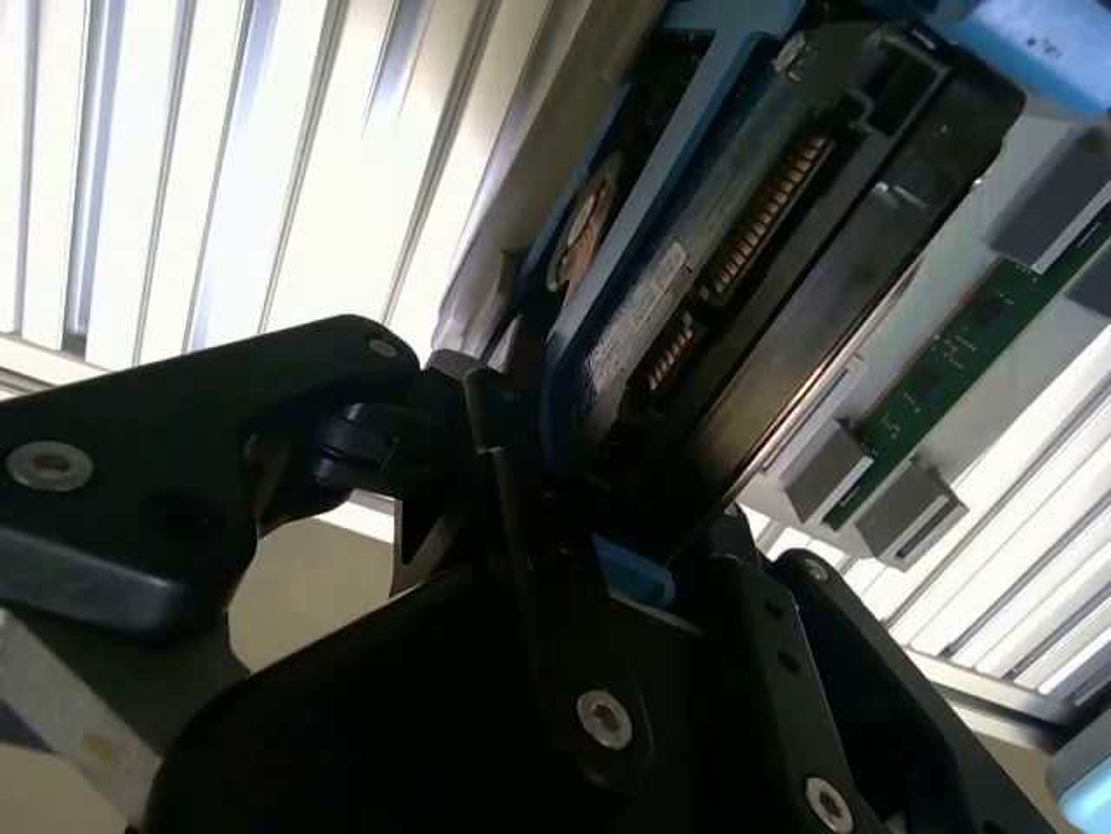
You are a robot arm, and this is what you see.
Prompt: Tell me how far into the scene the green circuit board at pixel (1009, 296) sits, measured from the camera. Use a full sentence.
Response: The photo places the green circuit board at pixel (1009, 296) at a depth of 21.3 centimetres.

